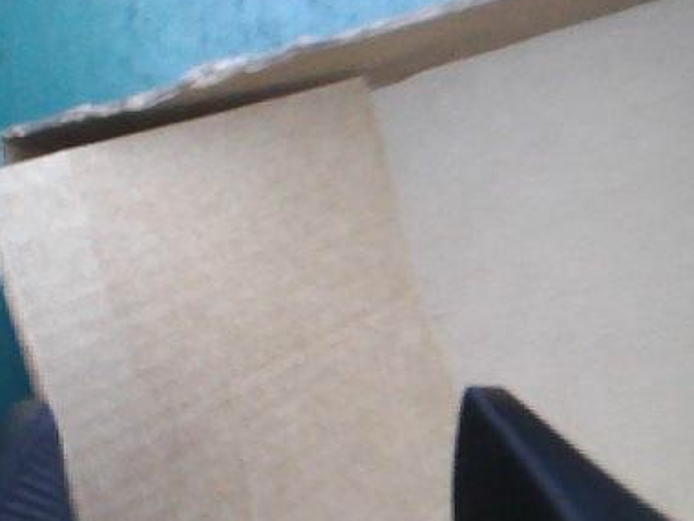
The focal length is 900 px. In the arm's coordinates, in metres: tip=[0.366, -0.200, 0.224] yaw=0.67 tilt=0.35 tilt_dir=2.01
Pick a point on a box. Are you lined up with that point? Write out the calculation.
Box: at (556, 187)
Spot straight below the gripper: (213, 319)
Error right in the picture ~ 0.102 m
Error up in the picture ~ 0.037 m
Picture right, in the arm's axes = (cos(yaw), sin(yaw)) = (cos(0.67), sin(0.67)) = (0.784, 0.621)
Picture up, in the arm's axes = (-sin(yaw), cos(yaw)) = (-0.621, 0.784)
Move = error right * picture right + error up * picture up = 0.102 * (0.784, 0.621) + 0.037 * (-0.621, 0.784) = (0.057, 0.092) m
New position = tip + move = (0.366, -0.200) + (0.057, 0.092) = (0.423, -0.108) m
Distance to move = sqrt(0.057**2 + 0.092**2) = 0.108 m
Lined up (within 0.02 m)? 0.108 >= 0.02, so no
